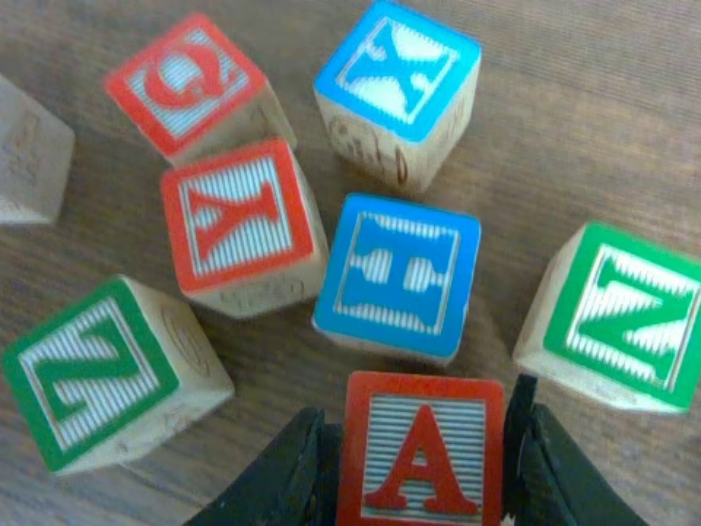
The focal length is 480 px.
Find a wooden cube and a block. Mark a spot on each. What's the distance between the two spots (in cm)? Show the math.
Wooden cube: pixel (189, 88), depth ≈ 11.2 cm
Block: pixel (114, 373), depth ≈ 9.5 cm
Difference across the image ≈ 6.4 cm
Depth difference = 11.2 − 9.5 = 1.7 cm
Total distance = √(difference across the image² + depth difference²) = √(6.4² + 1.7²) = 6.6 cm
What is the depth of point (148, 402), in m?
0.094
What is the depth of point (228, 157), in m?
0.106
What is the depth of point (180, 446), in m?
0.120
